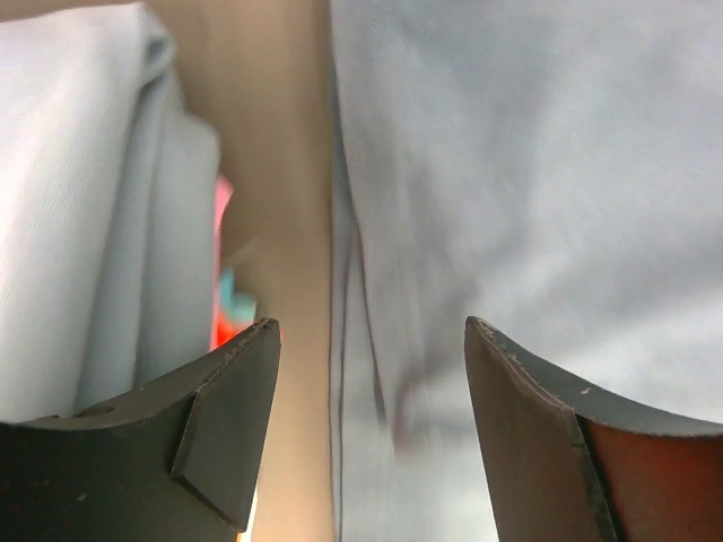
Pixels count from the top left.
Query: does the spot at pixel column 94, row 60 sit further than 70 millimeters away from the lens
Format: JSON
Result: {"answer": true}
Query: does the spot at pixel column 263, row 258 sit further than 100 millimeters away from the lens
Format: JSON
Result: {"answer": true}
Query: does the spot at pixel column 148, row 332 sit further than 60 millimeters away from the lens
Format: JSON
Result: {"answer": true}
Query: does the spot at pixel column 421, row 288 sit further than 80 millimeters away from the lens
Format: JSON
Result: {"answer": true}
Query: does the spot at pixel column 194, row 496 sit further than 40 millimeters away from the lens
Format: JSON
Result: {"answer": true}
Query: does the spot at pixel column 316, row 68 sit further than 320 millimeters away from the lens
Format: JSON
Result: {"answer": false}
